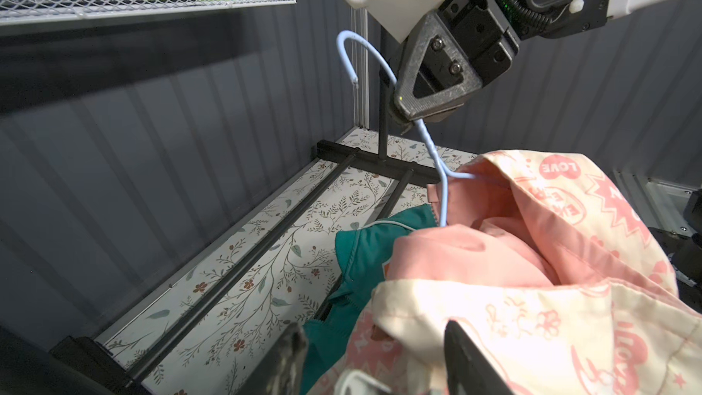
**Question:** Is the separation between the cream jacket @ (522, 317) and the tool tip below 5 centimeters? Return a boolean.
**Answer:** False

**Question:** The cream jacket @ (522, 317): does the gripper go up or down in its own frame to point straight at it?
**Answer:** Down

